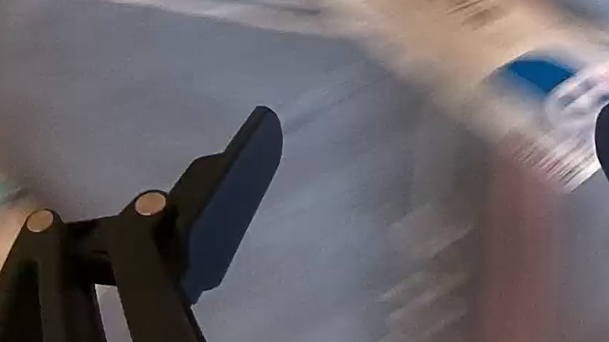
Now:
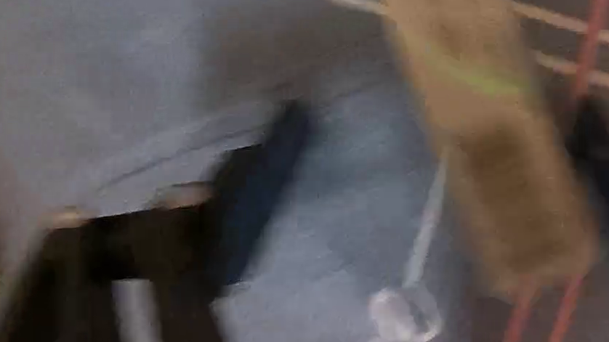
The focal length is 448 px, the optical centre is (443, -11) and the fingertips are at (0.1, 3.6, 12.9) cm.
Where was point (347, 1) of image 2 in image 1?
[356, 39]
